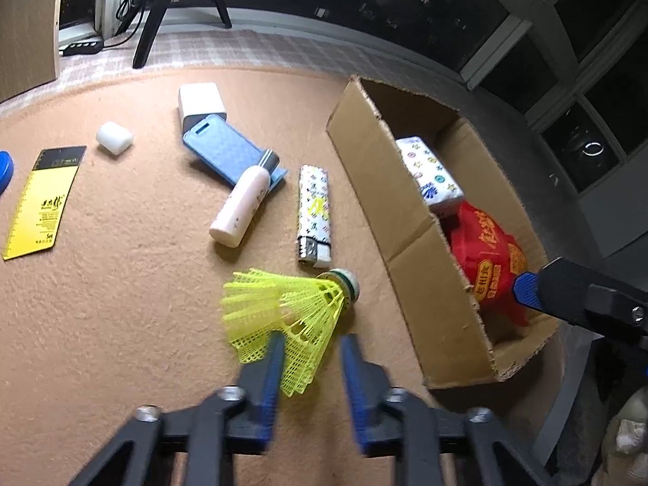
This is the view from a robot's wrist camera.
Set the gripper width for the white bottle at x=229, y=227: how wide is it?
20 millimeters
How far is the patterned lighter at x=313, y=233 from the white bottle at x=229, y=227?
60 millimeters
Tell me the width of the patterned lighter at x=313, y=233 in the real world.
23 millimeters
Report the depth value at the cardboard box at x=458, y=349.
159 millimeters
Which of the patterned lighter at x=313, y=233 and the yellow shuttlecock at x=262, y=303 is at the greater distance from the camera?
The patterned lighter
